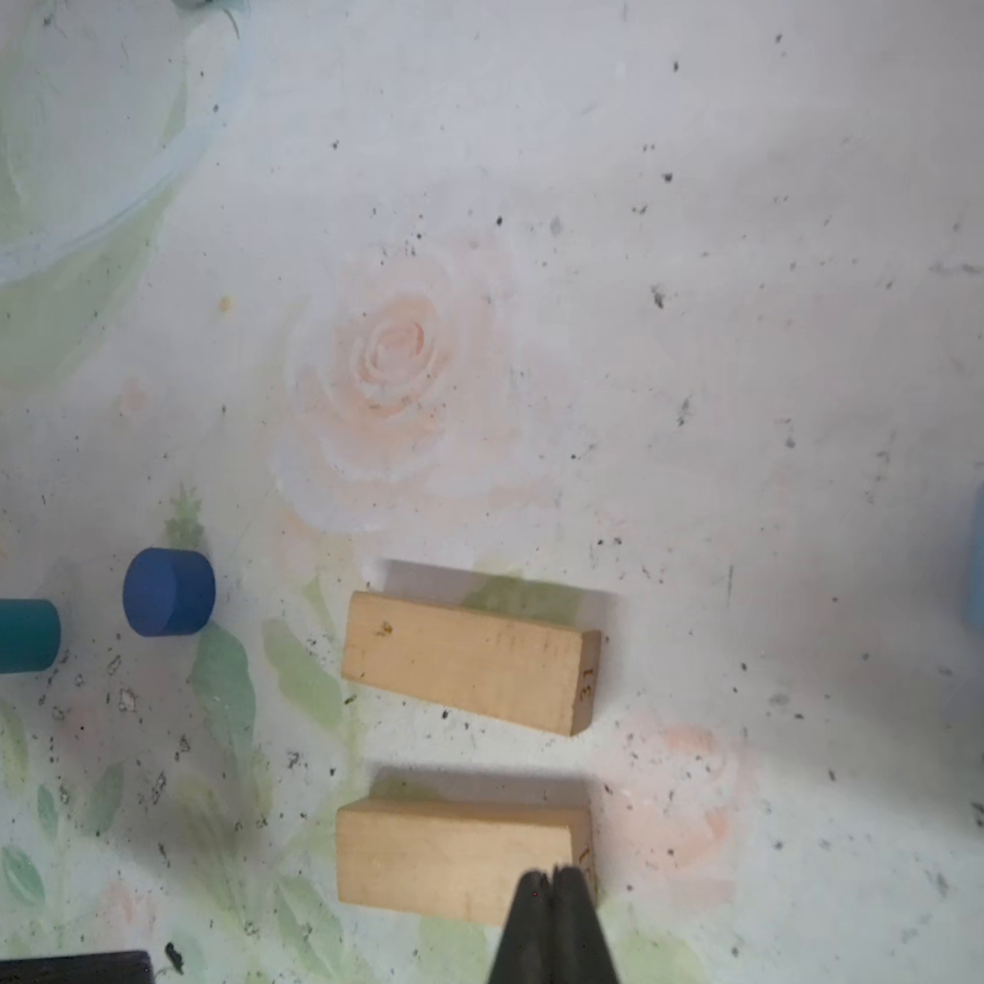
The tan plank seen at (492,665) is at a depth of 15.7 centimetres.
The dark blue cylinder seen at (170,576) is at a depth of 21.1 centimetres.
The estimated width of the dark blue cylinder seen at (170,576) is 3.2 centimetres.
The estimated width of the tan plank seen at (492,665) is 2.4 centimetres.
